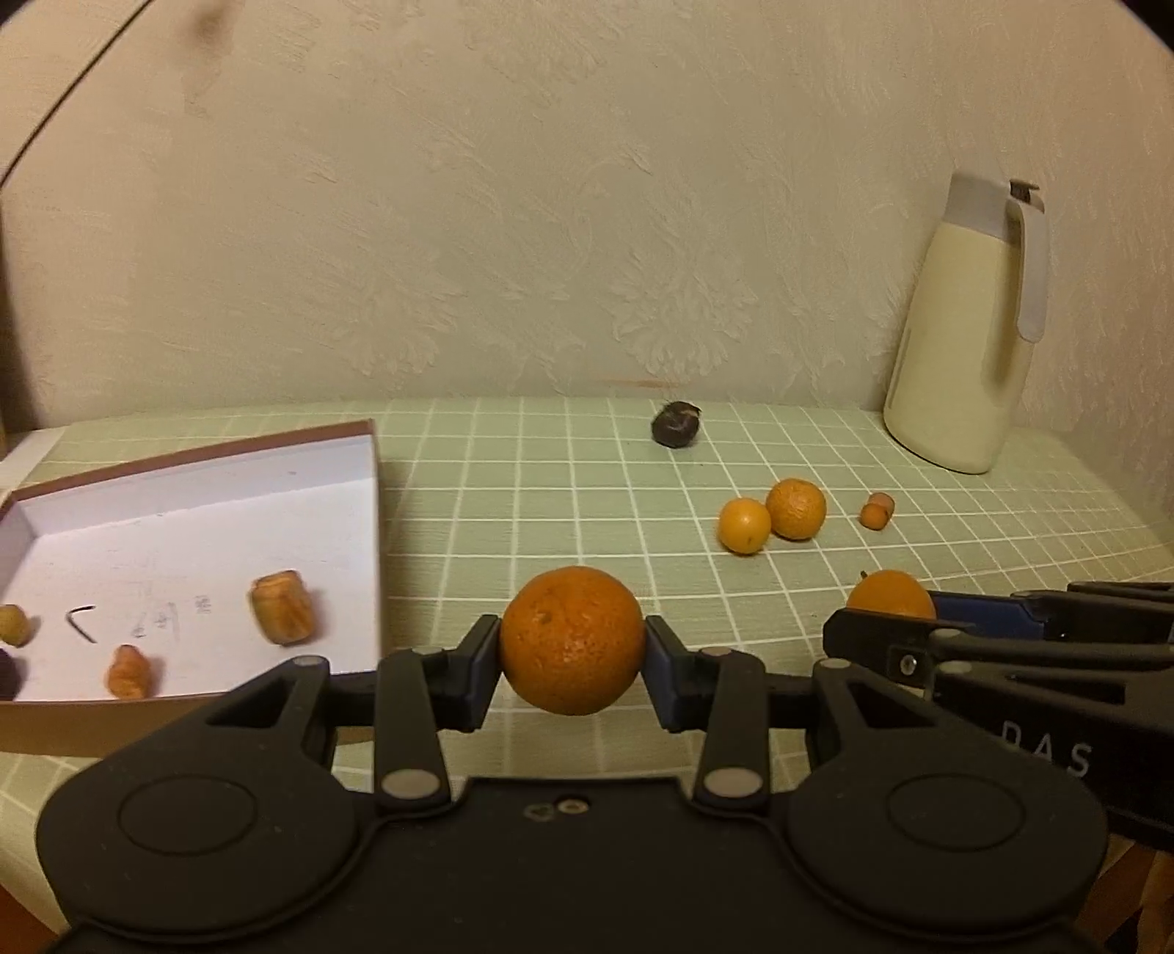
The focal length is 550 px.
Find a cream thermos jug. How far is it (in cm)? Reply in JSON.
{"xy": [980, 299], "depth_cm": 33.6}
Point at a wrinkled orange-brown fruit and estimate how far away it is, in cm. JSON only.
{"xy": [572, 627], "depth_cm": 13.2}
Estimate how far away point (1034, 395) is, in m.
0.524
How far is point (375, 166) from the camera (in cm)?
37.2
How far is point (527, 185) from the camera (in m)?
0.397
